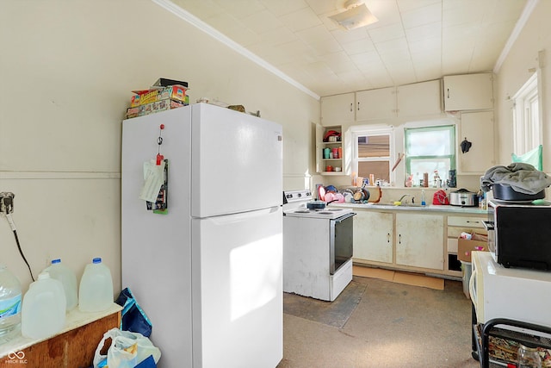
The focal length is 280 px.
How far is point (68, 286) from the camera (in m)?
1.45
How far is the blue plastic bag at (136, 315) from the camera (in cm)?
159.0
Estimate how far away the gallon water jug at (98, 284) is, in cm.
149.5
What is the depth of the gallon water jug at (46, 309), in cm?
122.7
